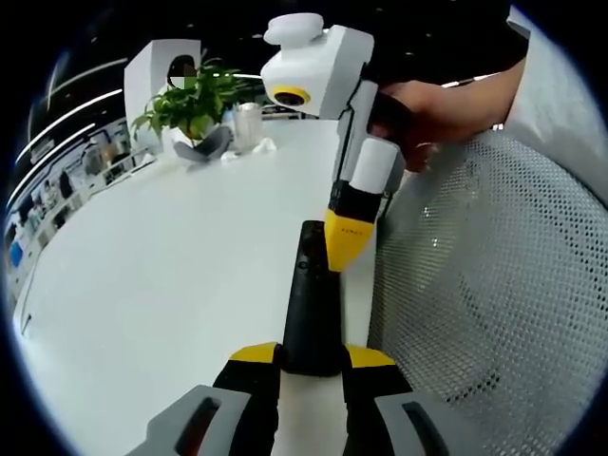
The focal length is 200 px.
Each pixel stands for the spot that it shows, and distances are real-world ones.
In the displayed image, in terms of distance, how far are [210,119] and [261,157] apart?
0.23 meters

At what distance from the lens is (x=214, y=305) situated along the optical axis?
0.15m

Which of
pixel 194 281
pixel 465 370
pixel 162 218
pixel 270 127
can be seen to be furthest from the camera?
pixel 270 127

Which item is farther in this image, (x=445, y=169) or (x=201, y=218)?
(x=201, y=218)

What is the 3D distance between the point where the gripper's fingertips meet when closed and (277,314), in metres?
0.03

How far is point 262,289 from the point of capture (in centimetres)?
16.4

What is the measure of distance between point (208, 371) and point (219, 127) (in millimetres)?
618

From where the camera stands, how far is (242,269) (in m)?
0.18

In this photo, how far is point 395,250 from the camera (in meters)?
0.19

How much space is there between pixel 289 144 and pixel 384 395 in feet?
2.04

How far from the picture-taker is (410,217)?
17.8cm

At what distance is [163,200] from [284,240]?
0.29 metres

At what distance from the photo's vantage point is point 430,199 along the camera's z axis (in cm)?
15.4

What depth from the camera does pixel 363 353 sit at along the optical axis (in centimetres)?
8.8

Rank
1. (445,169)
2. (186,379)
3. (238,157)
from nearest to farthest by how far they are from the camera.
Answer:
(186,379) < (445,169) < (238,157)

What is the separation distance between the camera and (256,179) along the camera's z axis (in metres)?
0.35

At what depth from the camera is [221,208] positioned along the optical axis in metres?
0.27

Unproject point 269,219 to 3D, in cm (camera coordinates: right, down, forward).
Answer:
(-5.5, -2.9, 24.3)

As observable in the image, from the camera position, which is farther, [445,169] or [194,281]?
[194,281]

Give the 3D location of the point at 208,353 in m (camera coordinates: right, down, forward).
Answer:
(-0.077, 0.080, 0.115)

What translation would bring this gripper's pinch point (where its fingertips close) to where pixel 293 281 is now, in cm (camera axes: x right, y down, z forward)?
(-1.4, -2.0, 3.4)

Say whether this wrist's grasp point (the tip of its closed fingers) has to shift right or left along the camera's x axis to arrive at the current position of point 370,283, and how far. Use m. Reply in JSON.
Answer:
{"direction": "right", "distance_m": 0.052}

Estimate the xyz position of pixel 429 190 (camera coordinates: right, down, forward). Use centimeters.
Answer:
(10.6, -4.8, 15.7)

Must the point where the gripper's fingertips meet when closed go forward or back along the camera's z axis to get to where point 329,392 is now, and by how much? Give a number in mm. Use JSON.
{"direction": "back", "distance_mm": 25}

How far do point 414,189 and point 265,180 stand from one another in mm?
251

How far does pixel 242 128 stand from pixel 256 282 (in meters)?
0.48

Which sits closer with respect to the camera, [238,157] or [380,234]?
[380,234]
